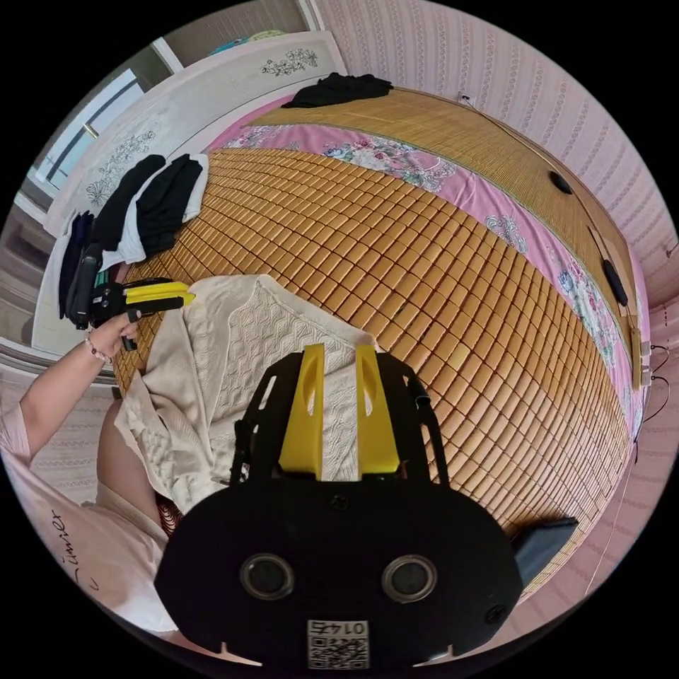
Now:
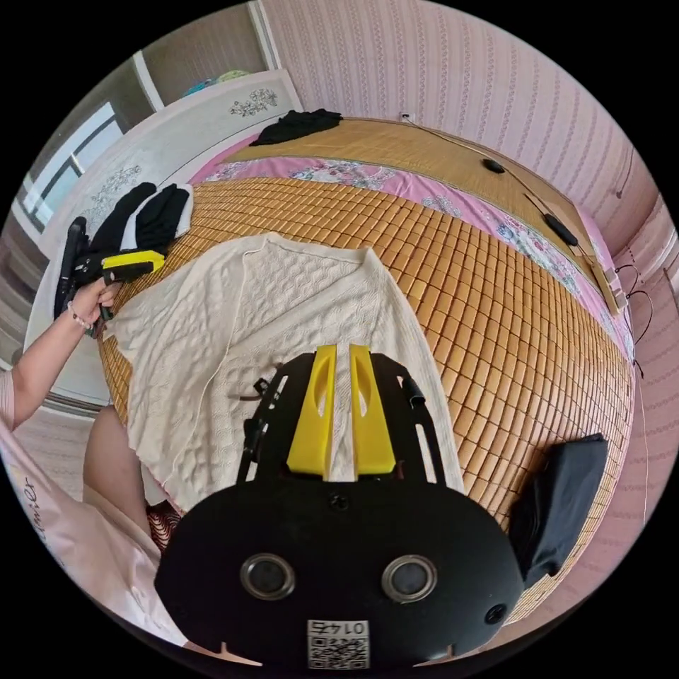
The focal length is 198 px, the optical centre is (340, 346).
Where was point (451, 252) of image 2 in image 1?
[507, 306]
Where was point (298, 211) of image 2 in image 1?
[330, 207]
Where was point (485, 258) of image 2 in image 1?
[540, 319]
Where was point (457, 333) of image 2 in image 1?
[485, 416]
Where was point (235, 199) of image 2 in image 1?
[255, 177]
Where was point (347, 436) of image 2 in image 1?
hidden
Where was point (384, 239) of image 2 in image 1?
[433, 274]
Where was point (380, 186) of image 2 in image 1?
[437, 187]
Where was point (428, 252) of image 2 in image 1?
[481, 303]
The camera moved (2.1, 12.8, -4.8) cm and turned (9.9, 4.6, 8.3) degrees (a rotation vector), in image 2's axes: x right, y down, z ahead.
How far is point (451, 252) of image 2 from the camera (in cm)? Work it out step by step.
Same point in image 1: (507, 306)
Lens distortion: too large to triangulate
Estimated depth ≈ 32.2 cm
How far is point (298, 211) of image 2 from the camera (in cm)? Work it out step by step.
Same point in image 1: (330, 207)
Lens distortion: too large to triangulate
Estimated depth ≈ 40.4 cm
